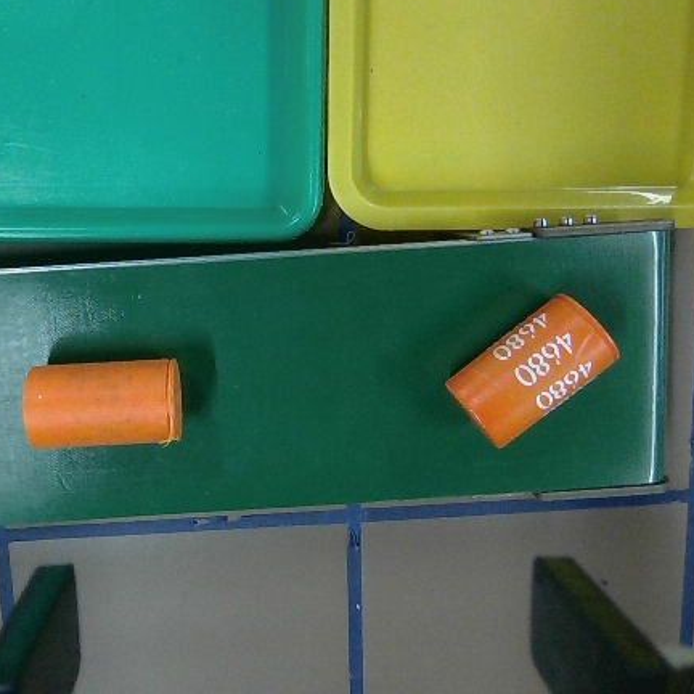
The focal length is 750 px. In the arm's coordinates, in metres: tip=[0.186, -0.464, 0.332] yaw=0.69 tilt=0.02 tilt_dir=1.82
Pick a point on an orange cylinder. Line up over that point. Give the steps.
Orange cylinder: at (556, 349)
Spot straight below the gripper: (263, 364)
Error right in the picture ≈ 0.158 m
Error up in the picture ≈ 0.009 m
Picture right, in the arm's axes = (cos(yaw), sin(yaw)) = (cos(0.69), sin(0.69)) = (0.771, 0.637)
Picture up, in the arm's axes = (-sin(yaw), cos(yaw)) = (-0.637, 0.771)
Move = error right × picture right + error up × picture up = 0.158 × (0.771, 0.637) + 0.009 × (-0.637, 0.771) = (0.116, 0.108) m
Goal = tip + move = (0.186, -0.464) + (0.116, 0.108) = (0.302, -0.356) m
Length of the move = √(0.116² + 0.108²) = 0.158 m
Already lined up (within 0.02 m)? 0.158 ≥ 0.02, so no
